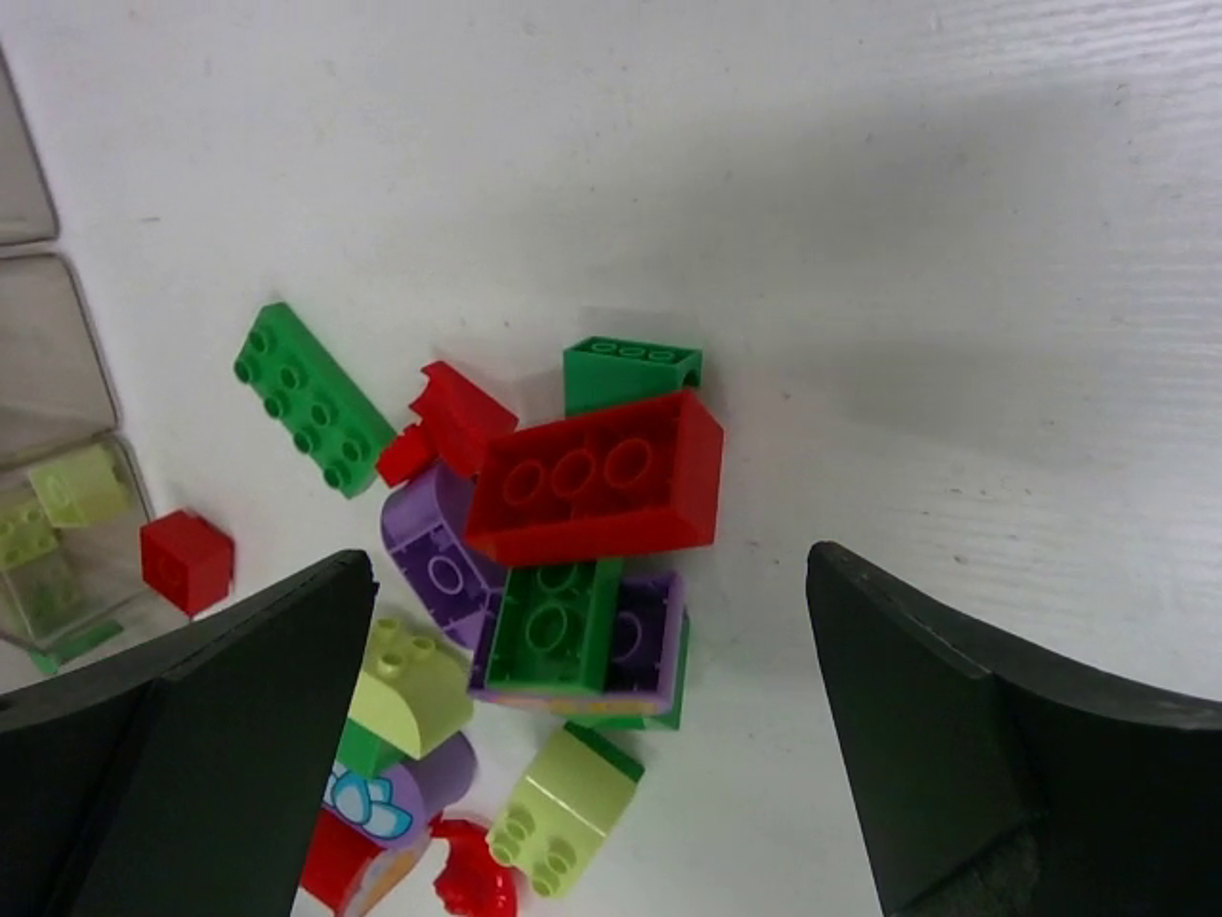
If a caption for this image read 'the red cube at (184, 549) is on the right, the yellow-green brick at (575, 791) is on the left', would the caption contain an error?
Yes
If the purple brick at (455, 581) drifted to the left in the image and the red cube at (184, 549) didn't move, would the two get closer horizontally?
Yes
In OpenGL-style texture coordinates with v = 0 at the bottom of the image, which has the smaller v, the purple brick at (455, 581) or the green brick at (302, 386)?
The purple brick
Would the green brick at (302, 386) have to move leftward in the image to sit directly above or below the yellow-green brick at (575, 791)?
No
